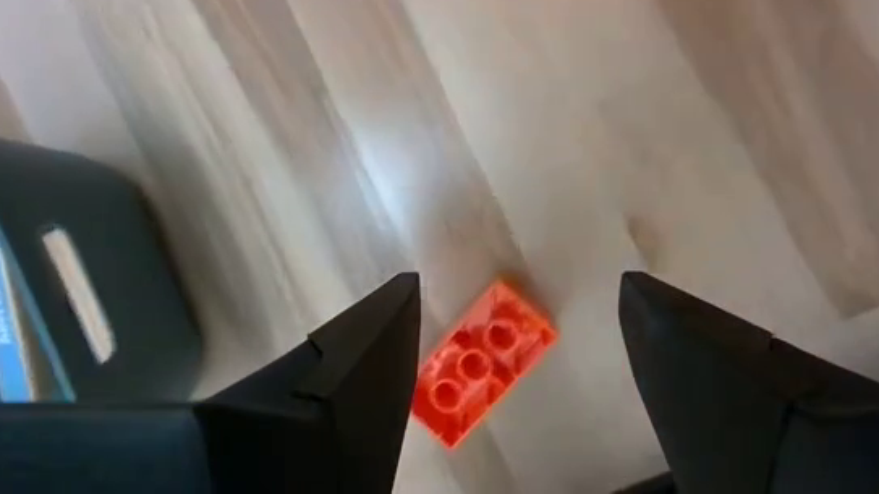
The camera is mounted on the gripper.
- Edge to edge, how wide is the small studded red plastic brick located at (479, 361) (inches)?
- 1.2in.
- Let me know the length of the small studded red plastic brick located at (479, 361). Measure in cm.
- 6.4cm.
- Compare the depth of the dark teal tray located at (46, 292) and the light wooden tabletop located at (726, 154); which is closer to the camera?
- The dark teal tray.
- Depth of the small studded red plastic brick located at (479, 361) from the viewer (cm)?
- 20.2cm.
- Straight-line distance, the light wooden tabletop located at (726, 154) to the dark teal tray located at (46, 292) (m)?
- 0.247m.
